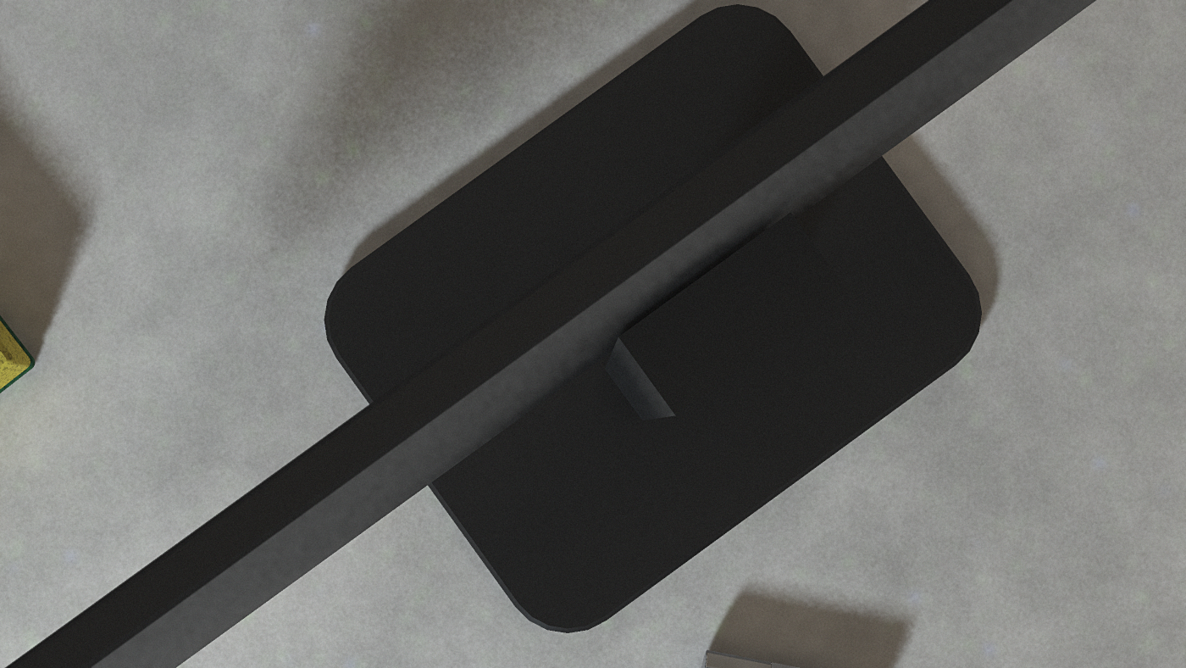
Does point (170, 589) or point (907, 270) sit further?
point (907, 270)

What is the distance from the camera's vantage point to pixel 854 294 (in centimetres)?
79.7

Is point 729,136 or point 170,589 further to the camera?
point 729,136

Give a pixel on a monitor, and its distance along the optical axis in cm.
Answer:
[590,448], 79.3 cm

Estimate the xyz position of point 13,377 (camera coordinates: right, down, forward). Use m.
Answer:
(-0.226, 0.017, 0.794)

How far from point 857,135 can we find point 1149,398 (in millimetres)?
437

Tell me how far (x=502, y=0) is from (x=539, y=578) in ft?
0.75

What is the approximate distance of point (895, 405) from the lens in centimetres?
79.5

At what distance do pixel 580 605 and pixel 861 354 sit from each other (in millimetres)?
146

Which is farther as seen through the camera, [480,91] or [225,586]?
[480,91]

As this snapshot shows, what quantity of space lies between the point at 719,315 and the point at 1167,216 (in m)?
0.35

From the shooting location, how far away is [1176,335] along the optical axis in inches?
31.77

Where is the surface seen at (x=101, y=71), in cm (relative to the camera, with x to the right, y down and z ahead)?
(-19.5, -10.4, 80.9)

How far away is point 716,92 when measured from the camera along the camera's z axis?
0.80 m

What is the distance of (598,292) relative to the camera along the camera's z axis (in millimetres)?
325

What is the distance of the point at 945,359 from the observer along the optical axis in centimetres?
79.6

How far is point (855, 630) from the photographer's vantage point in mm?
801

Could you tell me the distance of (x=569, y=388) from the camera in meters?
0.79
